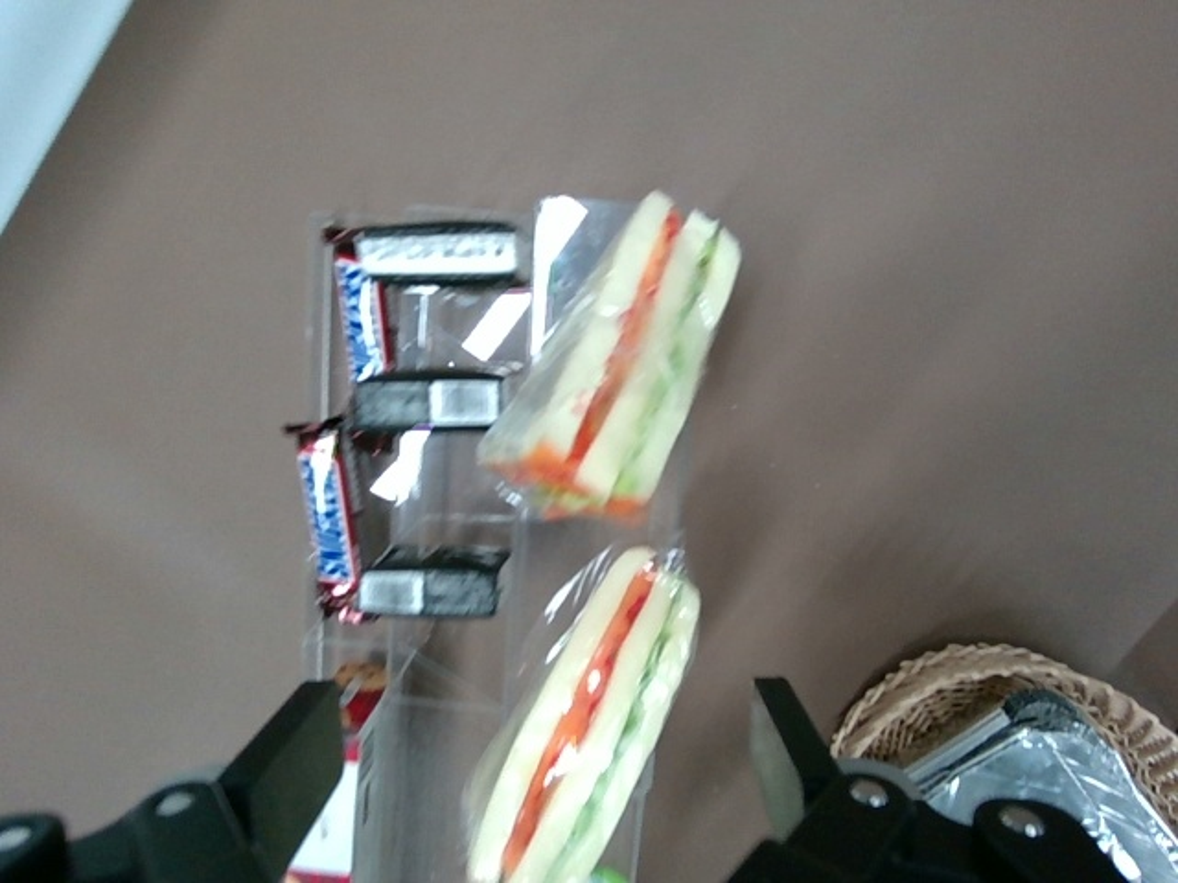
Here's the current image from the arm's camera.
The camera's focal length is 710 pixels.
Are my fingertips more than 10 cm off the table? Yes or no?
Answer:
yes
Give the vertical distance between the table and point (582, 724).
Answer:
21.4 cm
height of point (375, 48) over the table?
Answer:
0.0 cm
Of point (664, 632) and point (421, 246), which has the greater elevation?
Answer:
point (664, 632)
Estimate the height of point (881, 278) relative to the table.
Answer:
0.0 cm
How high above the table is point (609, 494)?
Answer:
25.6 cm
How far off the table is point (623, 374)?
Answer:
23.2 cm
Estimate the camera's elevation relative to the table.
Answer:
48.0 cm
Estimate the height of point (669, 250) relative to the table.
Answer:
17.9 cm
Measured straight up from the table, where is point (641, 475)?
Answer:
25.0 cm
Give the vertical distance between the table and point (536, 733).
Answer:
22.2 cm
